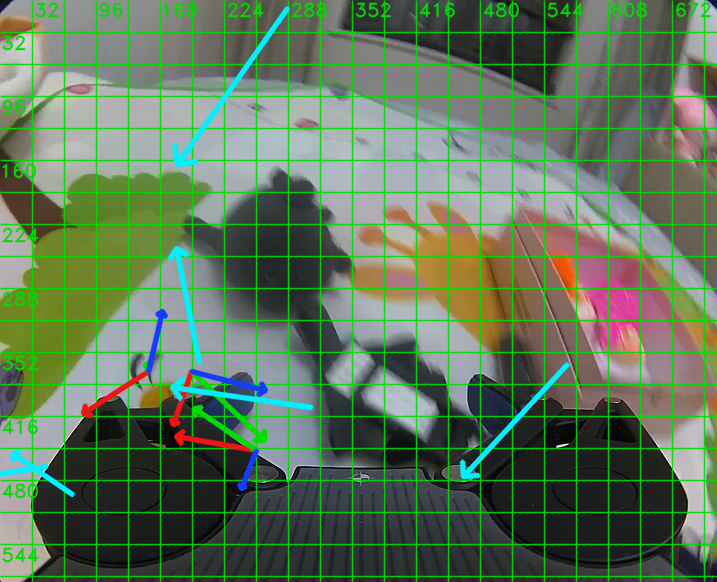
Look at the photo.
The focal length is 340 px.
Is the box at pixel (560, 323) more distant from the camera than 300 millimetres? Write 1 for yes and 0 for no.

0

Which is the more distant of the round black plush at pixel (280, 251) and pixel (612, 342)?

pixel (612, 342)

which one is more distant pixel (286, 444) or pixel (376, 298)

pixel (376, 298)

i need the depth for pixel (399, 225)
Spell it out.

three hundred nineteen millimetres

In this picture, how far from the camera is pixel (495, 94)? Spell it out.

one thousand six hundred forty-six millimetres

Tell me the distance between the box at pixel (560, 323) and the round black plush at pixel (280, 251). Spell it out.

one hundred seventy-four millimetres

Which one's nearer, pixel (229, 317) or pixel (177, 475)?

pixel (177, 475)

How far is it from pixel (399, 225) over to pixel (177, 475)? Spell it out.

two hundred ninety-four millimetres

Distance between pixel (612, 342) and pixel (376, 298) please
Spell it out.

two hundred twenty-one millimetres

